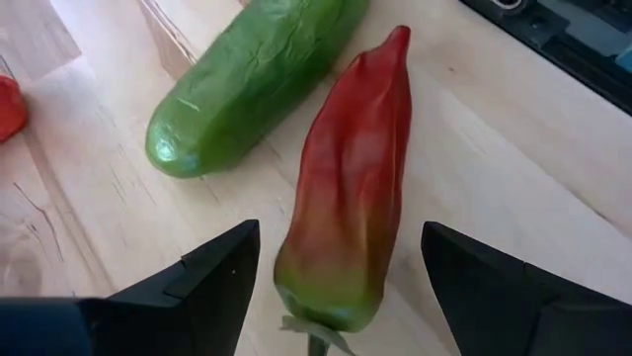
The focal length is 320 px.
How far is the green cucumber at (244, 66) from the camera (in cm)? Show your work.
Real size ≈ 4.2 cm
Opposite edges: (215, 39), (291, 110)
Size in pixels = sqrt((291 - 215)^2 + (110 - 39)^2) = 104 px
Depth = focal length * real size / size in pixels = 320 * 4.2 / 104 = 12.9 cm
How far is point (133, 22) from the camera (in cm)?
18.3
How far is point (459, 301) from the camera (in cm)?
8.4
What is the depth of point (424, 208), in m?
0.129
